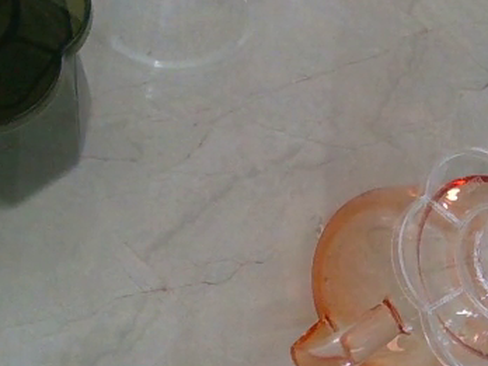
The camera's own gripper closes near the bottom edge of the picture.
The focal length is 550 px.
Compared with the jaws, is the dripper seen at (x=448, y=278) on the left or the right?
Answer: right
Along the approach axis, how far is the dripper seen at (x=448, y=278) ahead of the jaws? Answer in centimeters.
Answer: 9.8 cm
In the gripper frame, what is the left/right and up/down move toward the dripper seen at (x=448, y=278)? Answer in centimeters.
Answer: right 7.0 cm / down 6.1 cm
